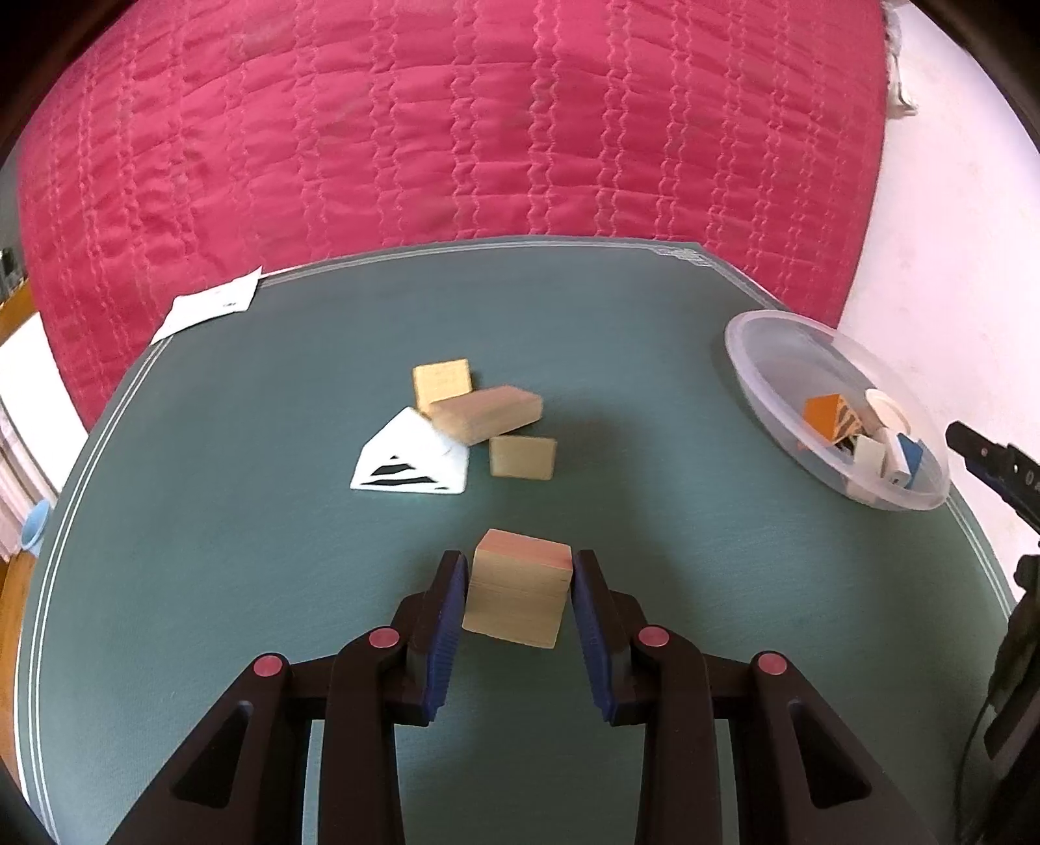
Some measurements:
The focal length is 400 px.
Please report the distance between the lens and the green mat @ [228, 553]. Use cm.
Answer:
15.9 cm
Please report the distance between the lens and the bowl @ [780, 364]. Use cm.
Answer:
29.0 cm
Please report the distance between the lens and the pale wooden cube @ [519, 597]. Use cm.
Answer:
11.0 cm
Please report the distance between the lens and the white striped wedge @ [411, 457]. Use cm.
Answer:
18.0 cm
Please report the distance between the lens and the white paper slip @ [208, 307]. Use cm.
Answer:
34.5 cm
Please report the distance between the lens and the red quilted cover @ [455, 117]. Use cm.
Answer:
36.2 cm
